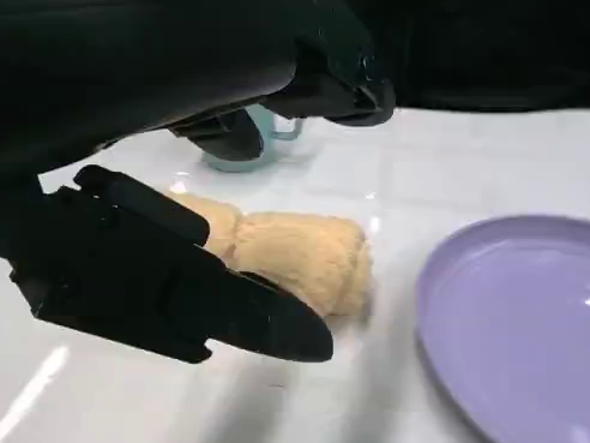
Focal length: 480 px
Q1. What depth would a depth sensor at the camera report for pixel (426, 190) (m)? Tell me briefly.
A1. Roughly 0.415m from the viewpoint.

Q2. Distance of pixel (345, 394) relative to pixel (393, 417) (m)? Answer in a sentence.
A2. The distance is about 0.028m.

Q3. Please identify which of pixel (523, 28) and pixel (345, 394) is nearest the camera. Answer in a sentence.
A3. Pixel (345, 394) sits closer.

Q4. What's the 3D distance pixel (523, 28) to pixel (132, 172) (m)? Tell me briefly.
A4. 0.645m

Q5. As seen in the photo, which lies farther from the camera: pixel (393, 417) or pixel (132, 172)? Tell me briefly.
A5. Farther: pixel (132, 172)

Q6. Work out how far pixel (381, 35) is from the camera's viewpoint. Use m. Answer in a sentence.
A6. It's roughly 0.797m from the lens.

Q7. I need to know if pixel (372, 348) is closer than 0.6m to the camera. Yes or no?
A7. Yes.

